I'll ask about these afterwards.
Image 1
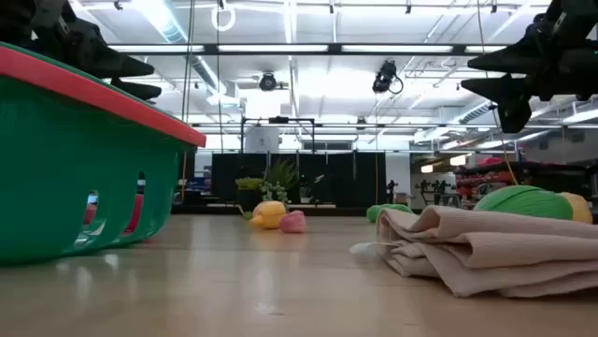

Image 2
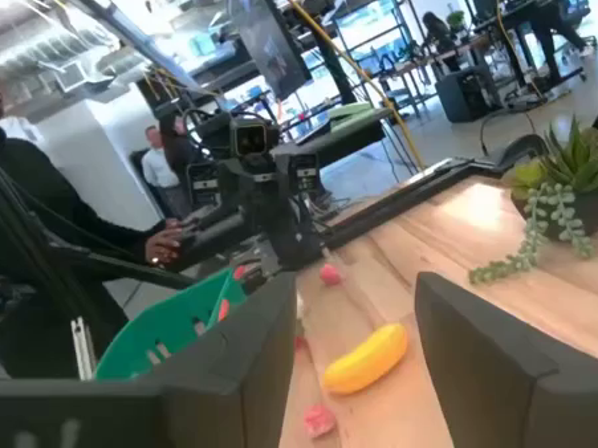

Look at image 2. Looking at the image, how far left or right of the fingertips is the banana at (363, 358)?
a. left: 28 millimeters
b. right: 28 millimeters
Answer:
b
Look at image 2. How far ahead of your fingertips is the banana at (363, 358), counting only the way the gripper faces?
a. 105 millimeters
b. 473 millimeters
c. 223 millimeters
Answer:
c
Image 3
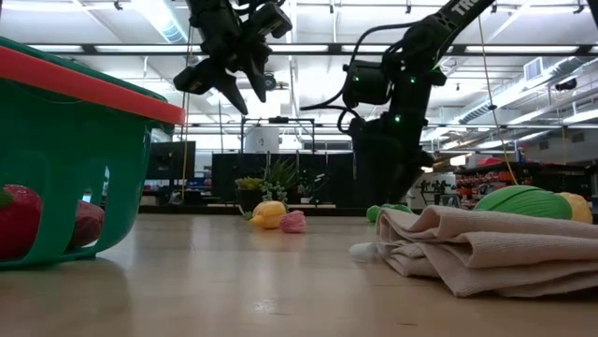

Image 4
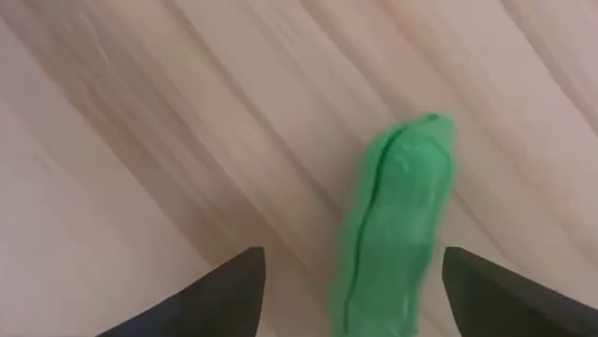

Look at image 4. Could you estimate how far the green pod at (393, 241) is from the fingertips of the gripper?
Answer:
12 millimeters
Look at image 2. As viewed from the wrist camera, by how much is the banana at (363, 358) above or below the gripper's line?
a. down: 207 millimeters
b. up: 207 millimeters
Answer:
a
